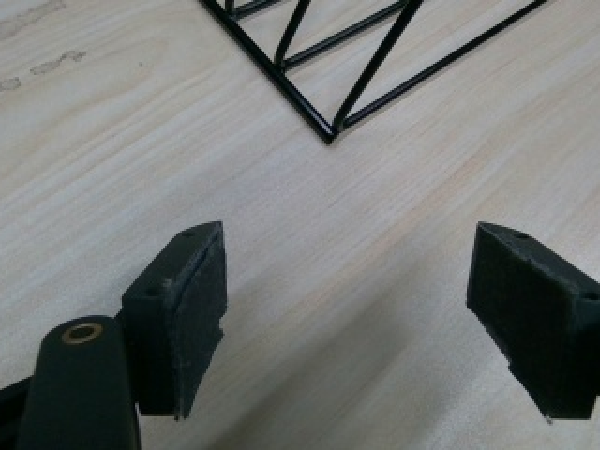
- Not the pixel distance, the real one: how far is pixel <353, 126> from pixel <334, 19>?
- 0.052m
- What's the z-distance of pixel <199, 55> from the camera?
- 0.153m
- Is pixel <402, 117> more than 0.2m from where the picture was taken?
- No
